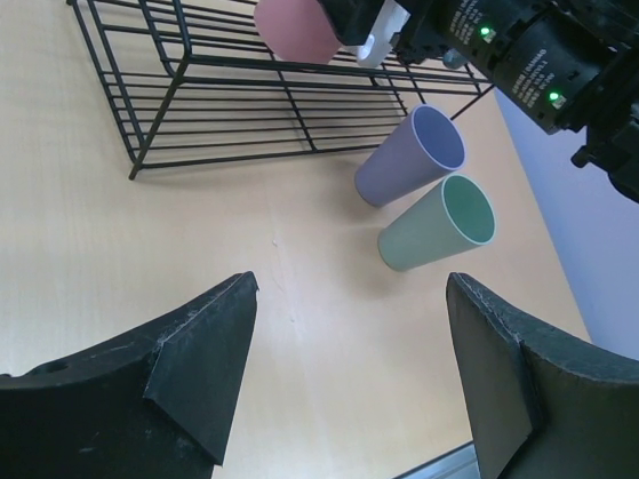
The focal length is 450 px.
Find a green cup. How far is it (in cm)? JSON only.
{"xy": [428, 225], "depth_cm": 48.1}
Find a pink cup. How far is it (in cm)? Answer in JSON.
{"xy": [290, 20], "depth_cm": 35.1}
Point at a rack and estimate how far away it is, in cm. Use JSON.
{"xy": [199, 94], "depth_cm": 47.6}
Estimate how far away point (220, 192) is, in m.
0.448
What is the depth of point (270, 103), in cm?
53.6
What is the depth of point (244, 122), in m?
0.499
